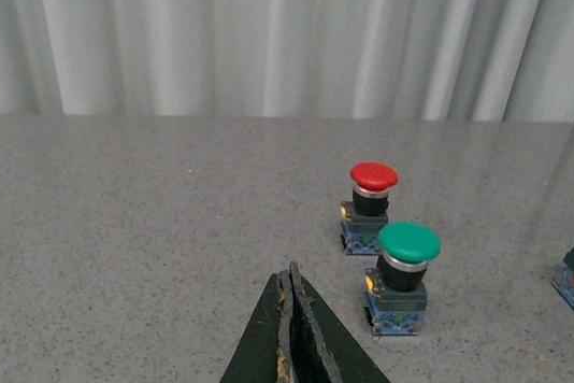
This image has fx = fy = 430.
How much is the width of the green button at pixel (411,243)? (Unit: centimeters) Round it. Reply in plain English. To fit around the green button at pixel (411,243), the fingers should spread 4cm.
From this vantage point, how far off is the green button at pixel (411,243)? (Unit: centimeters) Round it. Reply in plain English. The estimated depth of the green button at pixel (411,243) from the camera is 27cm.
